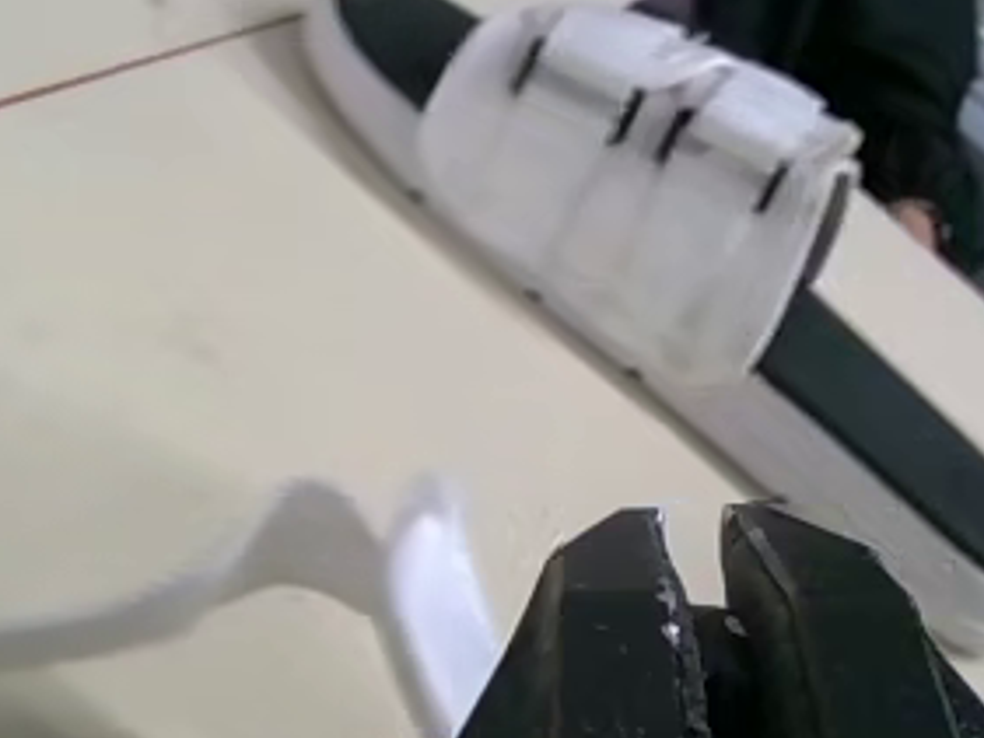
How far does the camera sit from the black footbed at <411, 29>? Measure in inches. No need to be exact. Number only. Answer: 15
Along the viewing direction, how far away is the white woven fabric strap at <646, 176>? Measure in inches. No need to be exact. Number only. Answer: 14
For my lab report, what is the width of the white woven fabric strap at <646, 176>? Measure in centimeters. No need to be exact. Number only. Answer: 10
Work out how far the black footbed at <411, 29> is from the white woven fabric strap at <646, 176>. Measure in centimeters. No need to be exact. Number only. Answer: 9
